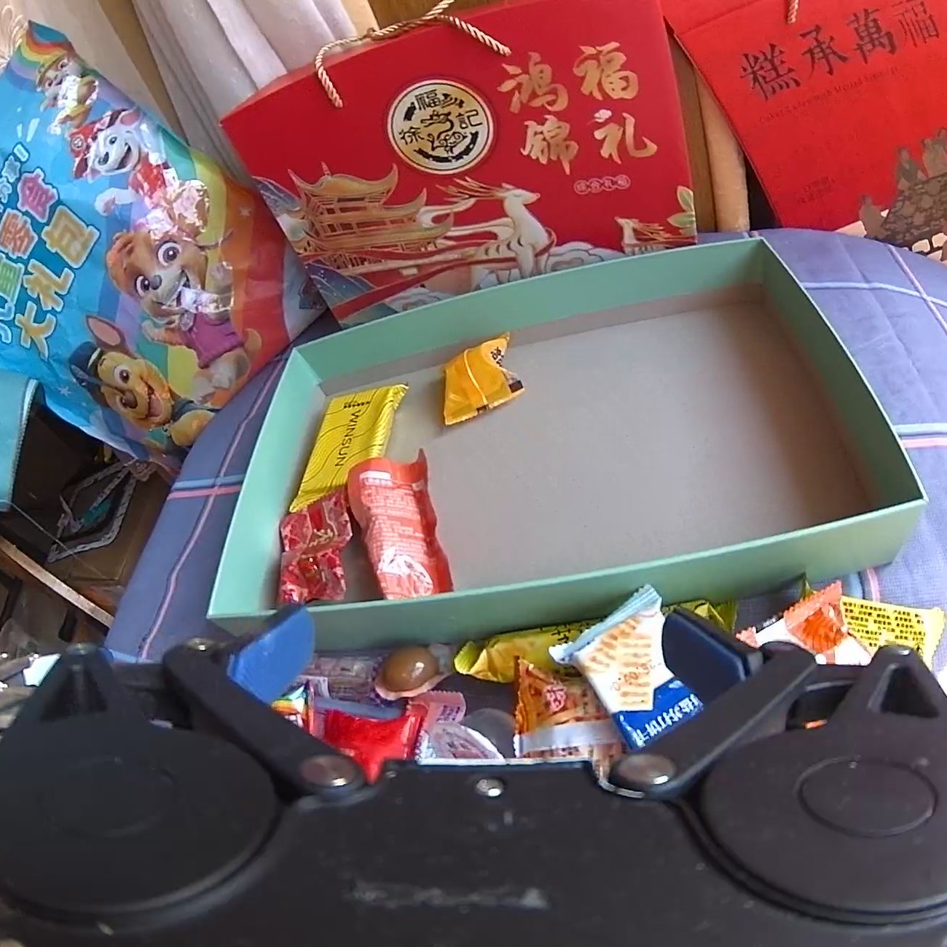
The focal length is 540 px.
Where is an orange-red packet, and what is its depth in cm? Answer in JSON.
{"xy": [390, 497], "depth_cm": 33.3}
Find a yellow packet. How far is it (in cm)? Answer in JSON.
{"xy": [357, 422], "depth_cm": 38.6}
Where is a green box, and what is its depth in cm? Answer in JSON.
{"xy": [669, 293], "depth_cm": 37.3}
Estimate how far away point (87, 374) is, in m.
0.474
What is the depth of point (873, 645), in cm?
19.4
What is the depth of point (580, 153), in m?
0.313
